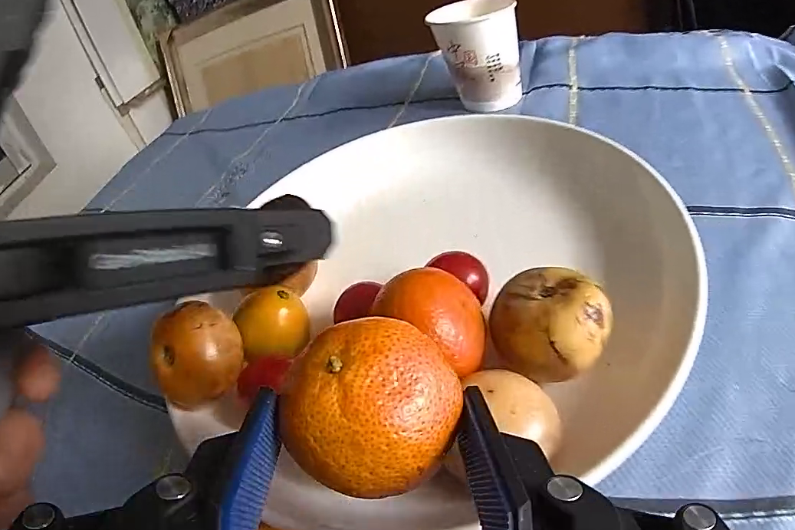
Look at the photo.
The real-world width of the orange fruit at <369, 408> is close to 0.041 m.
Of the orange fruit at <369, 408> and the tan round fruit at <553, 318>, the one with the larger depth is the tan round fruit.
